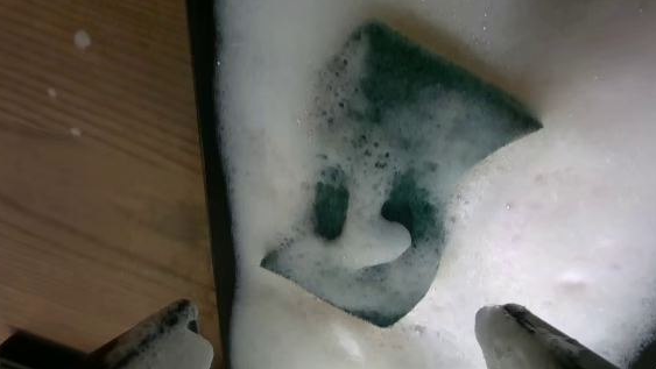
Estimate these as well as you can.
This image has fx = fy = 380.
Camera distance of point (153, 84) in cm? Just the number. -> 18.0
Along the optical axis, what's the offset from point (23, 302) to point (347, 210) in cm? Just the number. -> -13.8
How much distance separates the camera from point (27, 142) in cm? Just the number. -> 21.5
